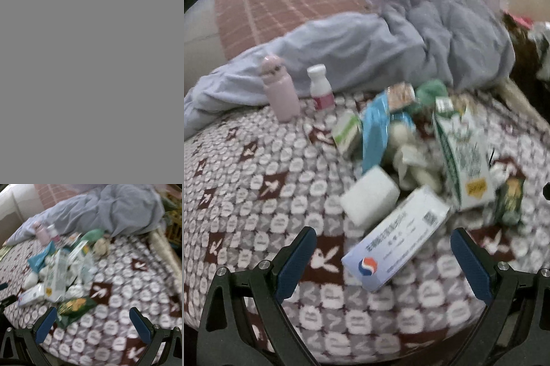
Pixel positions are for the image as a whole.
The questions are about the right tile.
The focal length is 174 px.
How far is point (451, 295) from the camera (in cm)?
13.6
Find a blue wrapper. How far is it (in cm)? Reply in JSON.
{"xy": [374, 135], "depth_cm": 16.9}
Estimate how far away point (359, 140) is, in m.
0.243
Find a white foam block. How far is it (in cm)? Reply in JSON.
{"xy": [370, 194], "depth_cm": 17.3}
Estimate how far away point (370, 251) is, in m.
0.156
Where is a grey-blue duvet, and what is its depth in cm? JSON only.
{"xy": [385, 47], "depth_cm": 28.0}
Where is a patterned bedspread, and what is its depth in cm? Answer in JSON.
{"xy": [244, 197], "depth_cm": 21.6}
